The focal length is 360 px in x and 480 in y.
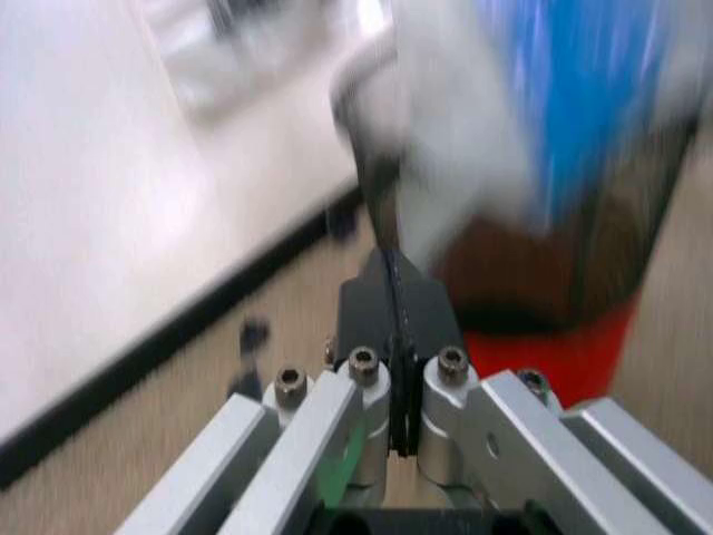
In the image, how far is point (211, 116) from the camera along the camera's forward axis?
0.467 metres

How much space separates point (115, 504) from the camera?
0.430 meters

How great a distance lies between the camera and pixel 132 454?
18.54 inches

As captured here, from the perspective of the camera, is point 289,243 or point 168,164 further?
point 289,243

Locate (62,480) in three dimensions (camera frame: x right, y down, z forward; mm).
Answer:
(-384, 208, 468)

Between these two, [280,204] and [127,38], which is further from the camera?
[280,204]

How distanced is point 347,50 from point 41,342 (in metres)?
0.507

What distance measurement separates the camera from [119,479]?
1.479 ft

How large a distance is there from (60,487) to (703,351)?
30.69 inches

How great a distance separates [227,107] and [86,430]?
0.389m

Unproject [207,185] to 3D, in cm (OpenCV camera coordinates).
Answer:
(-20.4, -8.8, 49.8)

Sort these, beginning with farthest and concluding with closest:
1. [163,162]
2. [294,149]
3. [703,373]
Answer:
1. [294,149]
2. [163,162]
3. [703,373]

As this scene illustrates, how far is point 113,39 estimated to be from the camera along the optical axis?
0.399 metres

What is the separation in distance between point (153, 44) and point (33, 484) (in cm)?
45.7

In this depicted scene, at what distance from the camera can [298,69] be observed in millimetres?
518

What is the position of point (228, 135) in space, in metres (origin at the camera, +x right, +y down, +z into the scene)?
(-0.172, -0.138, 0.491)

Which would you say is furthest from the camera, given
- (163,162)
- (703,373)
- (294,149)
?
(294,149)

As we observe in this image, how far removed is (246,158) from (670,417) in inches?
21.54

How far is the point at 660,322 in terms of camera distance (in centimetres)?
42.4

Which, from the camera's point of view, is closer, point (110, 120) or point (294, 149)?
point (110, 120)

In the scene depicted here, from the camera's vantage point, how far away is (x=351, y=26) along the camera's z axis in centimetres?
54.4

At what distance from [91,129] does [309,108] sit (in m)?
0.280

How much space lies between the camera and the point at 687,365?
38.4 centimetres
